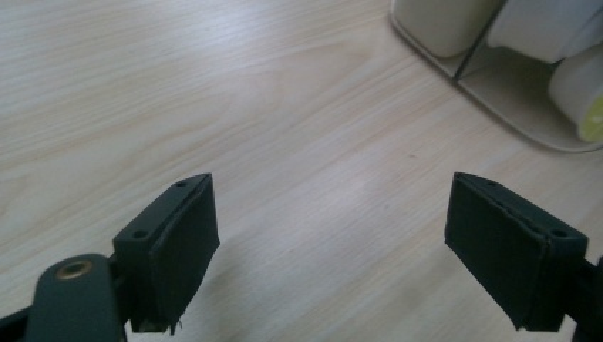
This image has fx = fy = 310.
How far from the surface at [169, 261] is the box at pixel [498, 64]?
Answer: 20.0 cm
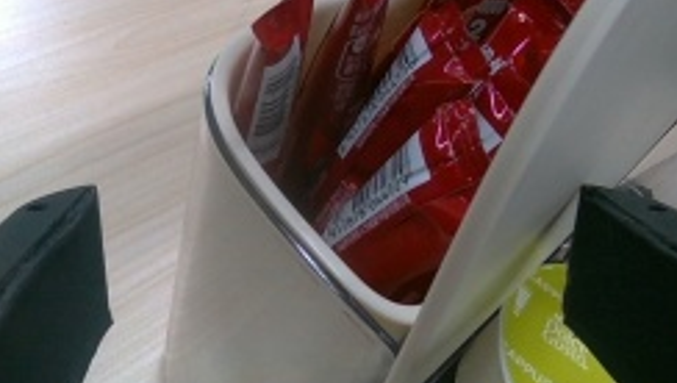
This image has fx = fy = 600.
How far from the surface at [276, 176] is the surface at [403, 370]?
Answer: 6.6 cm
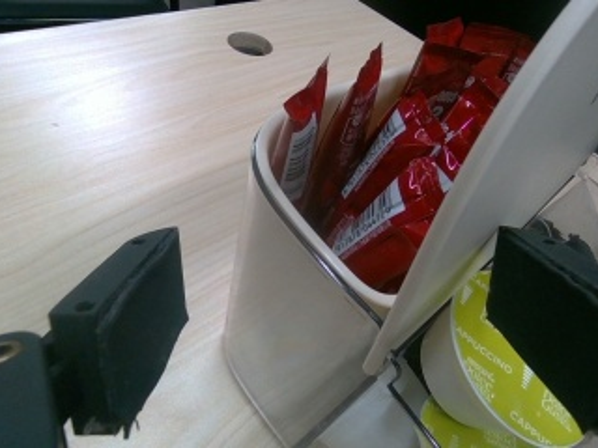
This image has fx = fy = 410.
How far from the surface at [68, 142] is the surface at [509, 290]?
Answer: 29.8 cm
